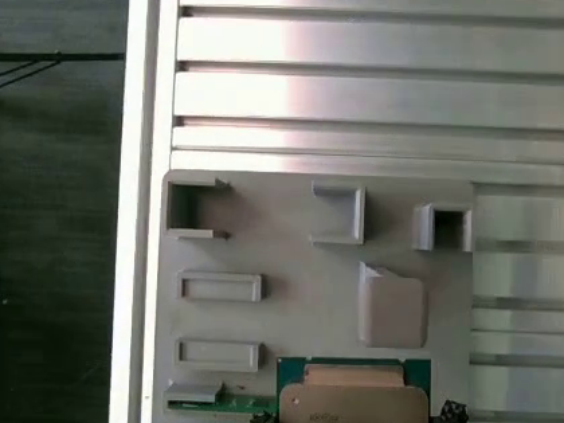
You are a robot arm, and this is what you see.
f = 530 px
The distance from the camera to the gray fixture tray @ (296, 246) is 36.5 cm.
The z-distance from the camera to the surface at (85, 250) is 123.7 cm.
In this photo, of the surface at (16, 254) and the surface at (300, 157), the more distant one is the surface at (16, 254).
The distance from the camera to the surface at (324, 355) is 36.1 cm.
Checking the surface at (113, 120) against the surface at (520, 347), the farther from the camera turns out to be the surface at (113, 120).
